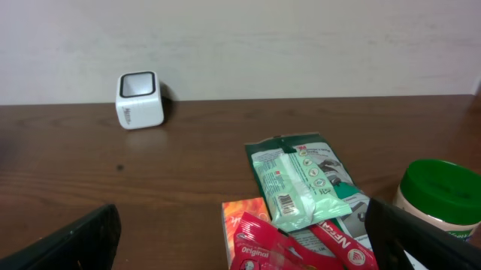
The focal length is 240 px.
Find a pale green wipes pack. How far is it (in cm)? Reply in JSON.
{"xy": [303, 201], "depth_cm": 26.0}
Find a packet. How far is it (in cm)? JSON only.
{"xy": [267, 250], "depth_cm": 22.0}
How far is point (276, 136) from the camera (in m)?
0.456
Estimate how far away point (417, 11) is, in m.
0.506
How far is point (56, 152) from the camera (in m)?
0.444
